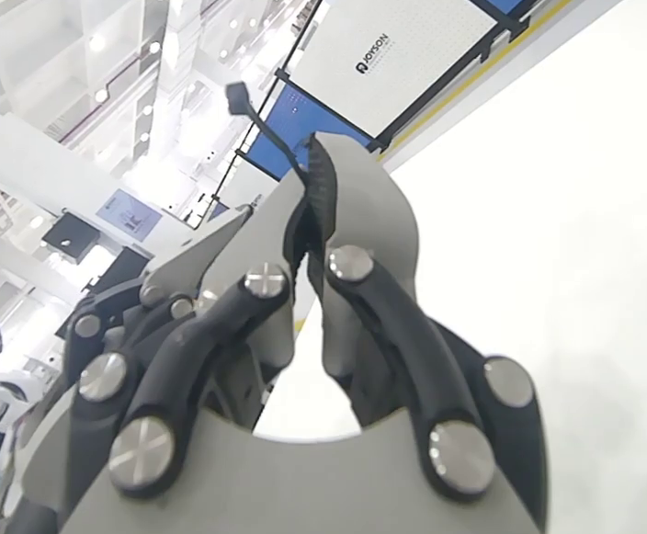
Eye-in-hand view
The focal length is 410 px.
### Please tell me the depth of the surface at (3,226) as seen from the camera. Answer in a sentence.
Relative to the camera, the surface at (3,226) sits at a depth of 4.94 meters.

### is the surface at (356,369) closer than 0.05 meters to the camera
No

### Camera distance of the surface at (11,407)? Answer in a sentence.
The camera is separated from the surface at (11,407) by 1.27 meters.

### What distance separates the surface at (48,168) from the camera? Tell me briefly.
The depth of the surface at (48,168) is 3.70 meters.

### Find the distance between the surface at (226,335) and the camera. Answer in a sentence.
The surface at (226,335) lies at roughly 0.08 meters from the camera.

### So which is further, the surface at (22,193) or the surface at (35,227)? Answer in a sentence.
Comparing the surface at (22,193) with the surface at (35,227), the object at greater depth is the surface at (35,227).

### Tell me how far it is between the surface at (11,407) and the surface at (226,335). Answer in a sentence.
The actual distance between the surface at (11,407) and the surface at (226,335) is close to 1.49 meters.

